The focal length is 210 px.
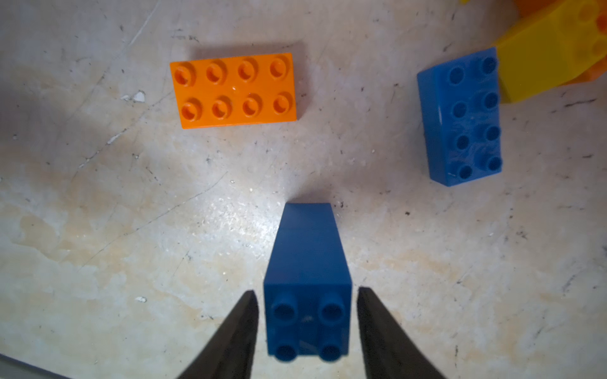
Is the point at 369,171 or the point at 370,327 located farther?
the point at 369,171

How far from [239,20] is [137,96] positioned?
7.7 centimetres

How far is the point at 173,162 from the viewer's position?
0.469ft

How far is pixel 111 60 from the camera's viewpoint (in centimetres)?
12.8

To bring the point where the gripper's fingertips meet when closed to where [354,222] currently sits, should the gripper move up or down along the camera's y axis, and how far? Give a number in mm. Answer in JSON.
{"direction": "up", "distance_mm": 26}

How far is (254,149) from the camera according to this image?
0.464ft

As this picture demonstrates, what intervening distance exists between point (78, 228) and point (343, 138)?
199mm

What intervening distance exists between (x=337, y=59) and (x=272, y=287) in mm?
122

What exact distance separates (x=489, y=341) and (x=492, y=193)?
0.415 feet

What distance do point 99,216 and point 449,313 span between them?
27.7 cm

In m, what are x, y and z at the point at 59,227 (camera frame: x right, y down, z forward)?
(-0.178, 0.028, 0.154)

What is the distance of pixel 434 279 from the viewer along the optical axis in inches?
6.54

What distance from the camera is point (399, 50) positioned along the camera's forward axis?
0.13 m

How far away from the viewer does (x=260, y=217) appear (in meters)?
0.15

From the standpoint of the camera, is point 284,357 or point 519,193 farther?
point 519,193

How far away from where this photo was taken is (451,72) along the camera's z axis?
4.45 inches

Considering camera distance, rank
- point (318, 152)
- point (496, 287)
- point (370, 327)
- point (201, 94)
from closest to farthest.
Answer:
point (370, 327) → point (201, 94) → point (318, 152) → point (496, 287)

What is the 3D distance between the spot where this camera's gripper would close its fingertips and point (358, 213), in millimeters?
76

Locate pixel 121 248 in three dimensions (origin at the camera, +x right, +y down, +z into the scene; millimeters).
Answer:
(-136, 43, 158)

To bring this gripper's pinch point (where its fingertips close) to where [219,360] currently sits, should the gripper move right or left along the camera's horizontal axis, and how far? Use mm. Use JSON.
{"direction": "left", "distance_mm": 23}

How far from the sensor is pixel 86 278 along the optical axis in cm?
16.4

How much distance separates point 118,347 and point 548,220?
353 mm

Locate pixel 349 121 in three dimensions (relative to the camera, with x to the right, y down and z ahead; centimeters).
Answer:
(2.9, -3.9, 13.7)

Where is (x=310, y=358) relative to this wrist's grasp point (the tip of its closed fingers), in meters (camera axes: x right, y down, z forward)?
(0.004, 0.089, 0.089)

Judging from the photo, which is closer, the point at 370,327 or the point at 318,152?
the point at 370,327

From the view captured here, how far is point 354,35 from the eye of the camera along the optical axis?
0.13m

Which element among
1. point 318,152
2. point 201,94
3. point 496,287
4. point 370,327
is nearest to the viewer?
point 370,327
